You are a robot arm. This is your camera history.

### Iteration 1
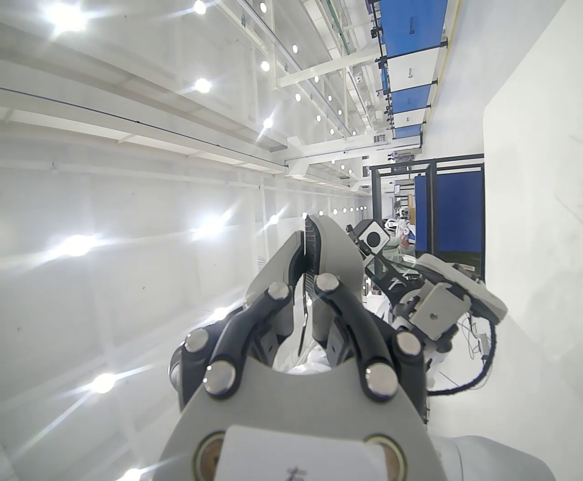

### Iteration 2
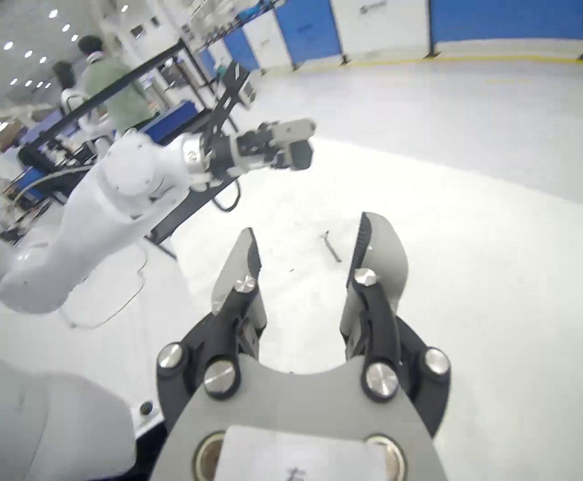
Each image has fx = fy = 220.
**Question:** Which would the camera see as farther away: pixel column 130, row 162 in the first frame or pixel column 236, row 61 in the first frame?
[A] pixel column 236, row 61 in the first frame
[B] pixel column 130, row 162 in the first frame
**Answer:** A

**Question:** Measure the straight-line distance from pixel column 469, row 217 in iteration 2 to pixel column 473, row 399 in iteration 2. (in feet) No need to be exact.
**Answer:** 1 foot.

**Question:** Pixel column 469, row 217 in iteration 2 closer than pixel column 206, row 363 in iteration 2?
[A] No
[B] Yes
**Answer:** A

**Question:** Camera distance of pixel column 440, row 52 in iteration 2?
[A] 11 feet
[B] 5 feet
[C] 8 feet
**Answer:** C

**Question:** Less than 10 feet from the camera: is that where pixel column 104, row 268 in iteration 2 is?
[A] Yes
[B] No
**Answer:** A

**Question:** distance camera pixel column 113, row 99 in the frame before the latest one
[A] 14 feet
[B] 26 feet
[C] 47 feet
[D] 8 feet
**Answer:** D

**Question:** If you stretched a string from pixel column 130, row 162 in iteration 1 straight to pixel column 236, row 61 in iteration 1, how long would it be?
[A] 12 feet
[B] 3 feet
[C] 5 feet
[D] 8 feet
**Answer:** D

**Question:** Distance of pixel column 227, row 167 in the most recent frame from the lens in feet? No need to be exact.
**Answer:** 1 foot.

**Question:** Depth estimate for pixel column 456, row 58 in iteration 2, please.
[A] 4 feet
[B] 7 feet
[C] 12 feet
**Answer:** B

